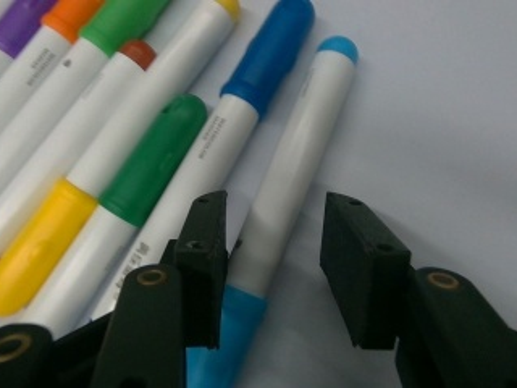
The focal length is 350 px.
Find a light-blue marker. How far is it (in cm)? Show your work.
Position in the image: (286, 177)
Edges: (252, 205), (295, 223)
Apparent span = √((295 - 252)² + (223 - 205)²) = 47 px
True span ≈ 1.5 cm
Distance = focal length × true span / apparent span = 350 × 1.5 / 47 = 11.2 cm
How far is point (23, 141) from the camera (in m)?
0.12
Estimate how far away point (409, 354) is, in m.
0.07
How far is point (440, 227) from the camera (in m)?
0.11
